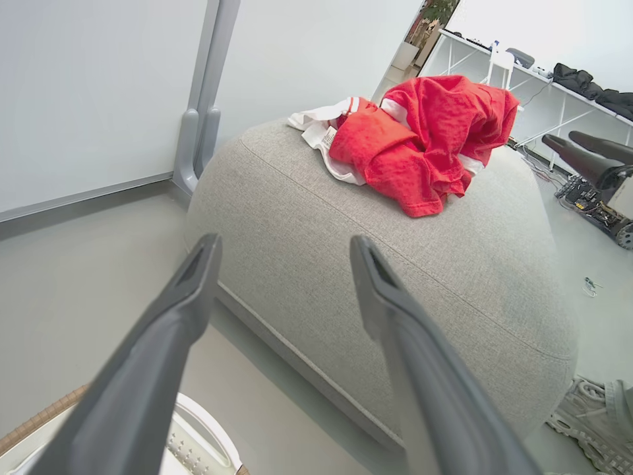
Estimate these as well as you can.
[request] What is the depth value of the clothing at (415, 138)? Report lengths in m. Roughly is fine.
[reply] 0.42 m from the camera.
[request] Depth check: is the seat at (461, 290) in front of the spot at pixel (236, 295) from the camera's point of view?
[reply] yes
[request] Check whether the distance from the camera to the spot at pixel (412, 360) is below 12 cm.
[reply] yes
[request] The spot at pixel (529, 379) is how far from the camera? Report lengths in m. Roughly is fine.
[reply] 0.37 m or so.
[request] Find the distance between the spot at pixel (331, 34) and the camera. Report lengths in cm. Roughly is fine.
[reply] Roughly 92 cm.
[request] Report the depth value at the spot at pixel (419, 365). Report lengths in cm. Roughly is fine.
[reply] Depth: 7 cm.
